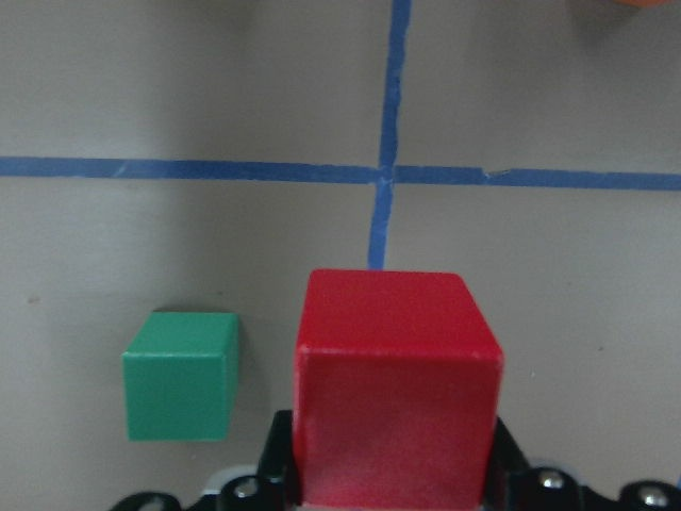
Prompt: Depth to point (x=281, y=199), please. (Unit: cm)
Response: 26.9 centimetres

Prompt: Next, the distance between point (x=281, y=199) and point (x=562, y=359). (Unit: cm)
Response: 20.7 centimetres

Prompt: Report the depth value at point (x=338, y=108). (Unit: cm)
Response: 25.8 centimetres

